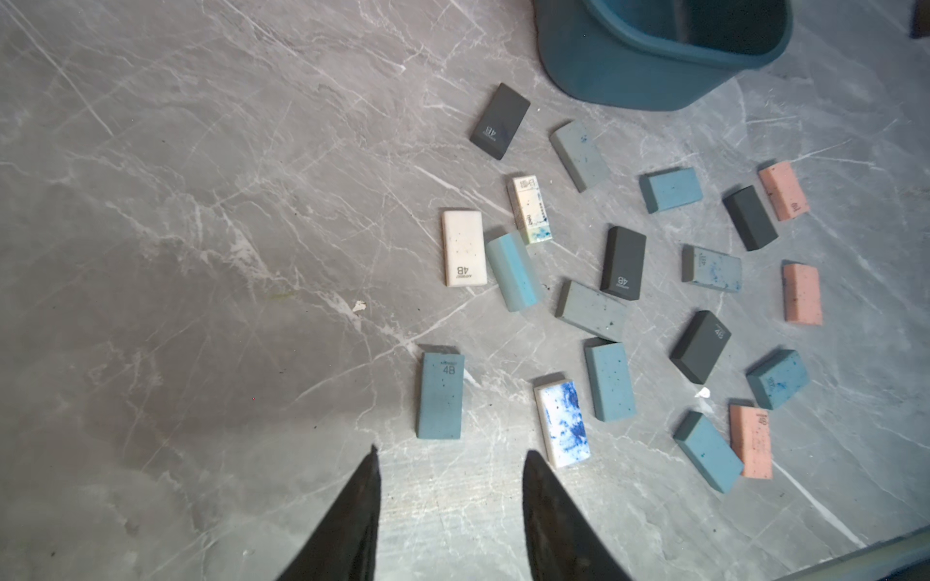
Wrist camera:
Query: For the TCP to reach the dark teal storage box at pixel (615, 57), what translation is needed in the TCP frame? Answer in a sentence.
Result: Shift 3.8 in to the right, 4.5 in up and 6.8 in forward.
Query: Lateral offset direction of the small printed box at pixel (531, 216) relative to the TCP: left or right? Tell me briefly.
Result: Right, as far as I can tell.
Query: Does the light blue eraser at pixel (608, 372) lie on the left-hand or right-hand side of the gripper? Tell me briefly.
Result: Easy: right.
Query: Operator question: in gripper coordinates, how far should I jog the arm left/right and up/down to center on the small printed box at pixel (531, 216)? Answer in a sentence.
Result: To line the gripper up with the small printed box at pixel (531, 216) in its own frame, it should move 2.0 in to the right and 1.2 in up.
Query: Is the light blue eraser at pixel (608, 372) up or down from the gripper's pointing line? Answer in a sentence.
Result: In the gripper's frame, pointing straight at the light blue eraser at pixel (608, 372) requires the gripper to move down.
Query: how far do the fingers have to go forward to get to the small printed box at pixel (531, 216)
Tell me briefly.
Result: Roughly 5.7 in.
